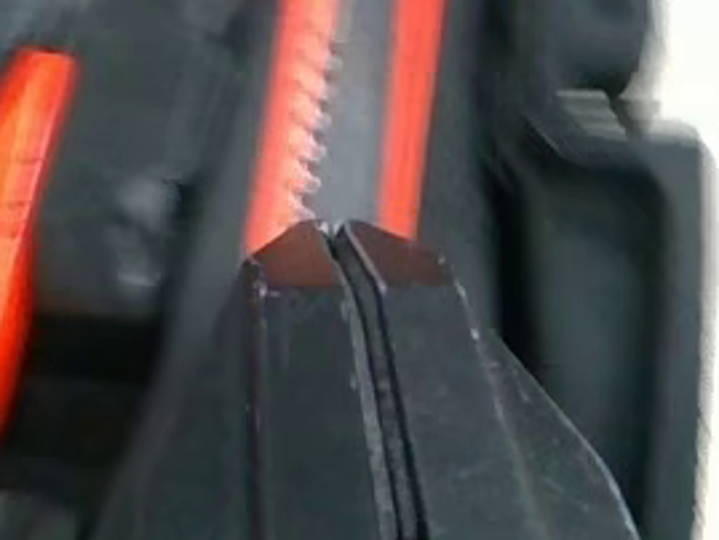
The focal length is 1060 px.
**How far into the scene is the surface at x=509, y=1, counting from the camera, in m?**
0.129 m

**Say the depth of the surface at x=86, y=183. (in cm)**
11.6 cm

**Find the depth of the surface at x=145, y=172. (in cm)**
11.7 cm

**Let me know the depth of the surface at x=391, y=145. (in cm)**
11.9 cm

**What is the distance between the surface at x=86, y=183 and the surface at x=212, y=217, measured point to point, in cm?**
1.5 cm

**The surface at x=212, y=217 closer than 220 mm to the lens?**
yep

